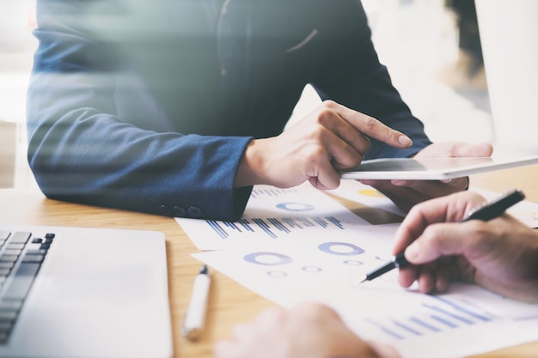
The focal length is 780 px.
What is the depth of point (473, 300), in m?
0.536
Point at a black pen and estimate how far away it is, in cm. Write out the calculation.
Location: (472, 215)
Edges: (353, 283), (522, 192)
Apparent size = √((522 - 353)² + (283 - 192)²) = 192 px
Real size ≈ 13.0 cm
Distance = focal length × real size / apparent size = 780 × 13.0 / 192 = 52.8 cm
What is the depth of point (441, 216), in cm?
56.6
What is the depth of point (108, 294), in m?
0.508
